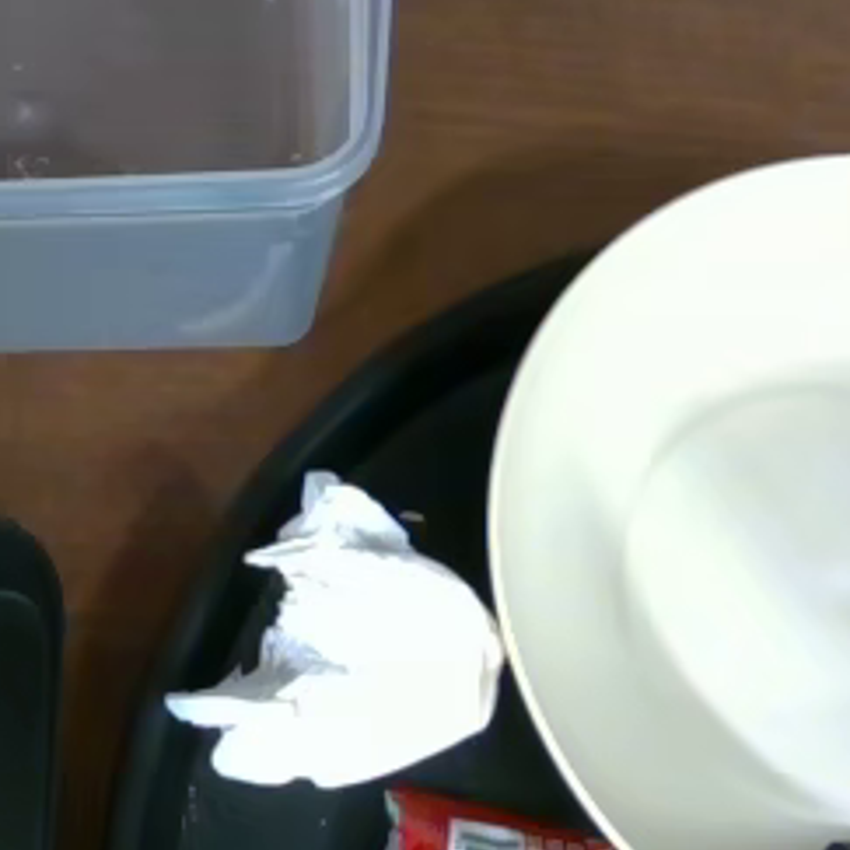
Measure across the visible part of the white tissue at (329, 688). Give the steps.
Physical size ≈ 6.7 cm
Opposite edges: (260, 782), (426, 560)
Size in pixels = √((426 − 260)² + (782 − 560)²) = 277 px
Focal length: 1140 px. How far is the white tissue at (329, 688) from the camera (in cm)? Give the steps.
Depth = focal length × physical size ÷ size in pixels = 1140 × 6.7 ÷ 277 = 27.6 cm
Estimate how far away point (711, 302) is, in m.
0.298
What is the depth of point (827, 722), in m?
0.290
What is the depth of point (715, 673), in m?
0.294
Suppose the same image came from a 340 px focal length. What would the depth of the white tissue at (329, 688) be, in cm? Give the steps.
Depth = focal length × physical size ÷ size in pixels = 340 × 6.7 ÷ 277 = 8.2 cm
